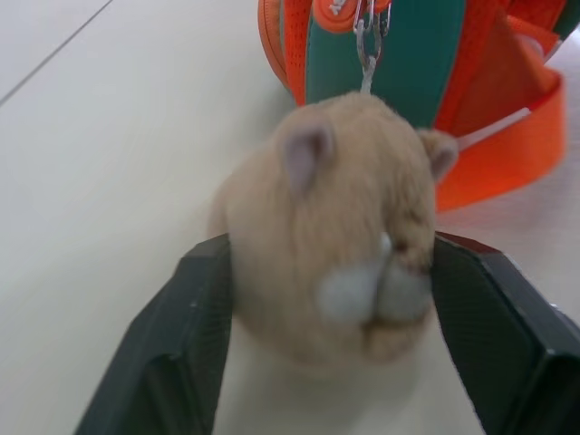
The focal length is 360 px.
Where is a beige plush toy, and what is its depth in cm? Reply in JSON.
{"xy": [335, 218], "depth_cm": 8.0}
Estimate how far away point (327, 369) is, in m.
0.09
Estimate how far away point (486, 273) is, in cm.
6.9
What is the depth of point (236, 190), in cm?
9.2
